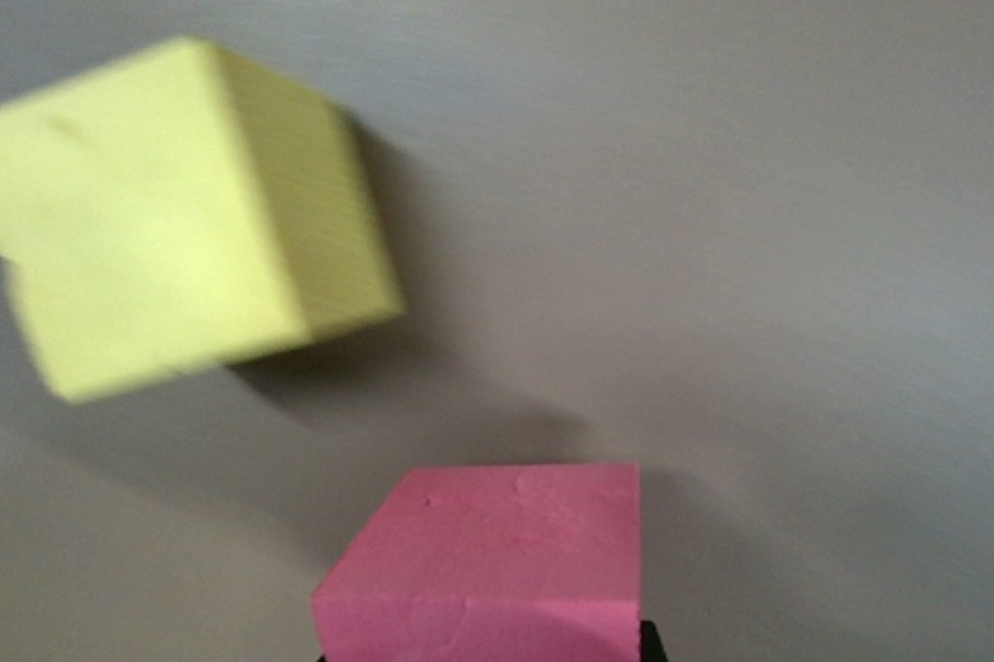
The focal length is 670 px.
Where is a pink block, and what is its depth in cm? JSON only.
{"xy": [478, 614], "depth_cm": 11.4}
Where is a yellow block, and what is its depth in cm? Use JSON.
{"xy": [184, 224], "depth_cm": 13.3}
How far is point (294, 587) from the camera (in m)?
0.221
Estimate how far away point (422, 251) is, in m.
0.187
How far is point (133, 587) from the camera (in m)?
0.230
